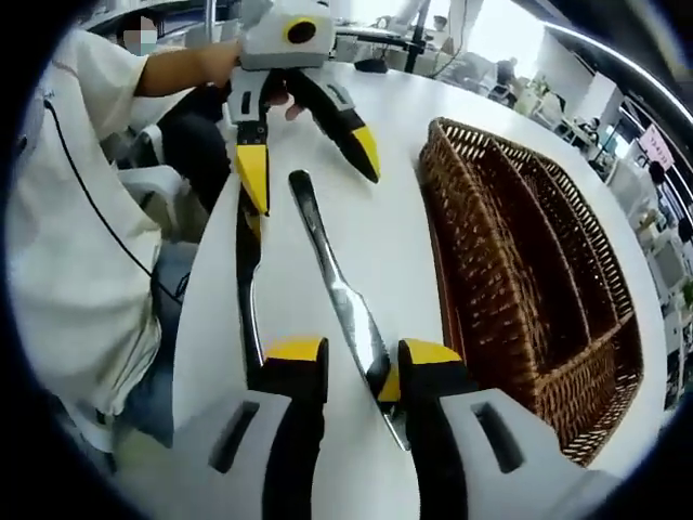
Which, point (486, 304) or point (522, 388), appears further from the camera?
point (486, 304)

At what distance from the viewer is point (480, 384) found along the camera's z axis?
0.107m

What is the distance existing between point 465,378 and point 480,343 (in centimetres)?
6.9

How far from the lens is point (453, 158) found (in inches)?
6.58

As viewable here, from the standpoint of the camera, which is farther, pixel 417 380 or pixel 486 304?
pixel 486 304

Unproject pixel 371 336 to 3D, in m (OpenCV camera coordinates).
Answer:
(0.008, 0.056, 0.129)

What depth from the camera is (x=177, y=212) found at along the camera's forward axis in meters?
0.400

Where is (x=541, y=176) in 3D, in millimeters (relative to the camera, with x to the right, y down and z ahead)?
(240, -86, 221)

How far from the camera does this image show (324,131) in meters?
0.197

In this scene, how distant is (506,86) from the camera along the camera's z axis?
2.468 m

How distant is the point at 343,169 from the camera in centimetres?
21.2

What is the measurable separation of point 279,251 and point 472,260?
0.131 m

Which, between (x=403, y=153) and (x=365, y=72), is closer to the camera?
(x=403, y=153)

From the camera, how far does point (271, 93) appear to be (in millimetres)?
178

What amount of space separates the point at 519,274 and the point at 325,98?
22.9cm

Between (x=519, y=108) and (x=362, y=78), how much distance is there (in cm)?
362.8

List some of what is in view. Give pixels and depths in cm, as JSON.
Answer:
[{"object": "knife", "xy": [337, 282], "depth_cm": 14.7}, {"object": "wicker tray", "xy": [520, 260], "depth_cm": 17.3}, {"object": "thin utensil", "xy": [250, 282], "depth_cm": 13.6}, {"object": "table", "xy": [389, 140], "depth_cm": 25.8}]

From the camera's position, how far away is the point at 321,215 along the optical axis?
0.176m
